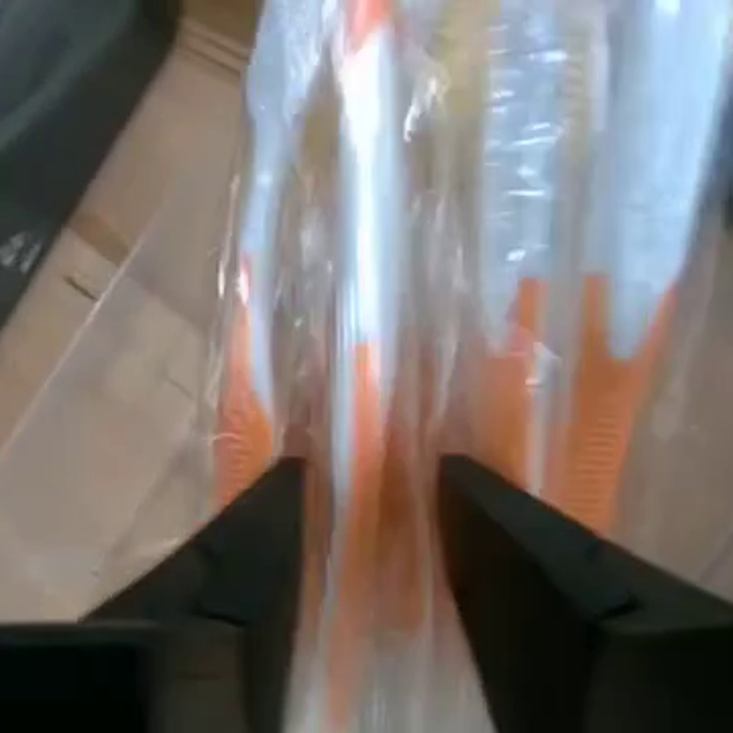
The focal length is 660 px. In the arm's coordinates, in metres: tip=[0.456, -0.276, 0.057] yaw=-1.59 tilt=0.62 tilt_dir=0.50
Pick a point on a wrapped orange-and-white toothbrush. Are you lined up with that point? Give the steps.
Wrapped orange-and-white toothbrush: at (365, 408)
Where the gripper would land if it went straight down: (381, 479)
Error right in the image ~ 0.000 m
Error up in the image ~ 0.011 m
Image right, in the arm's axes = (cos(yaw), sin(yaw)) = (cos(-1.59), sin(-1.59)) = (-0.019, -1.000)
Image up, in the arm's axes = (-sin(yaw), cos(yaw)) = (1.000, -0.019)
Move = error right * image right + error up * image up = 0.000 * (-0.019, -1.000) + 0.011 * (1.000, -0.019) = (0.011, 0.000) m
Goal = tip + move = (0.456, -0.276) + (0.011, 0.000) = (0.467, -0.276) m
Length of the move = sqrt(0.011**2 + 0.000**2) = 0.011 m
Lined up (within 0.02 m)? 0.011 < 0.02, so yes
